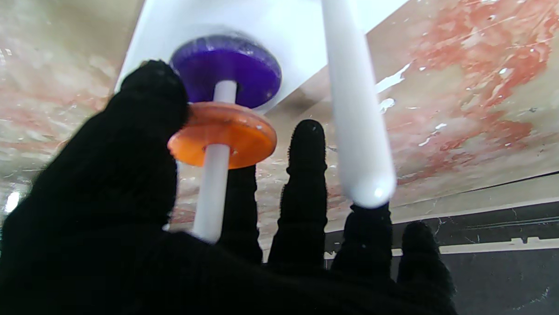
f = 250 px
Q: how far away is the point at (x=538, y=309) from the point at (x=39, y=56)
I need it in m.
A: About 0.542 metres.
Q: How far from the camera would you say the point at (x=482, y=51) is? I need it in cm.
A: About 15.0 centimetres.
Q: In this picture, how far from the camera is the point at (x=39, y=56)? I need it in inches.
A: About 5.6 inches.
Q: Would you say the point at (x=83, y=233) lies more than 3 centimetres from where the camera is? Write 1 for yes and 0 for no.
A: 1
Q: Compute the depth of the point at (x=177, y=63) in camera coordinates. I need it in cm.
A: About 12.9 centimetres.
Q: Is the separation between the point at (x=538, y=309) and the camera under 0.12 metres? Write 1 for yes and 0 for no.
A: 0
